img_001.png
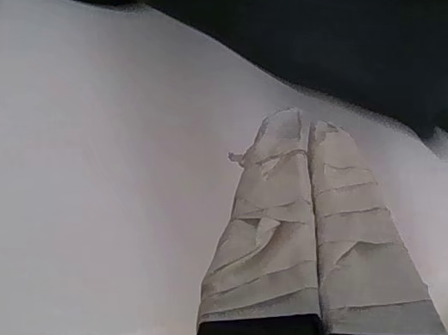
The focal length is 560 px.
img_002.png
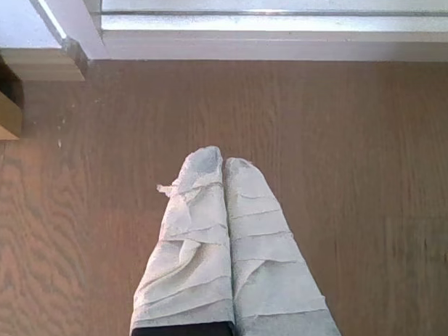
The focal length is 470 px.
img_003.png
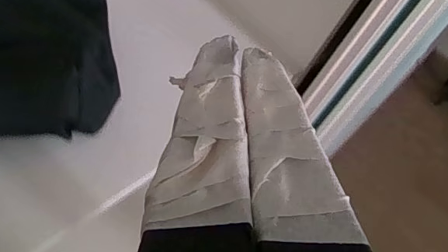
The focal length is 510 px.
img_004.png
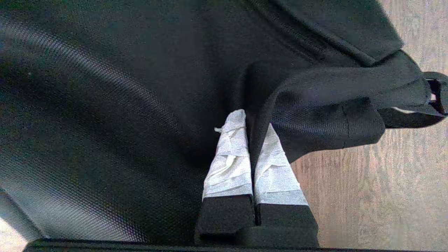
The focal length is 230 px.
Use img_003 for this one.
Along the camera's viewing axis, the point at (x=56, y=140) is 549 mm out.
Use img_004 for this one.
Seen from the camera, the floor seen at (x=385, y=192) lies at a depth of 475 mm.
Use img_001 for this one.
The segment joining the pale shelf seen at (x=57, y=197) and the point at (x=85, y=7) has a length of 115 mm.
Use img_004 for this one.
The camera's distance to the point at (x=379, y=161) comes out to 452 mm.
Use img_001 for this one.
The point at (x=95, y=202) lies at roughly 278 mm from the camera.
